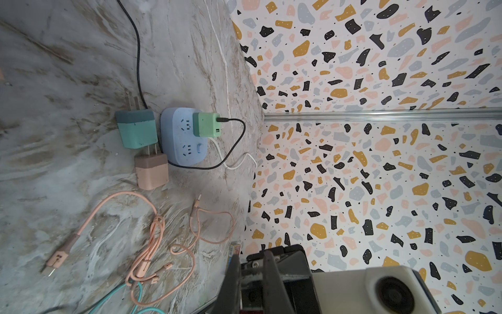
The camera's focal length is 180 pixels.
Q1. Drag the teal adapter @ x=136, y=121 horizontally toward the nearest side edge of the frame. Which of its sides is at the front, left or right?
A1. left

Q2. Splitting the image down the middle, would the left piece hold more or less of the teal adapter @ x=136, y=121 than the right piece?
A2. more

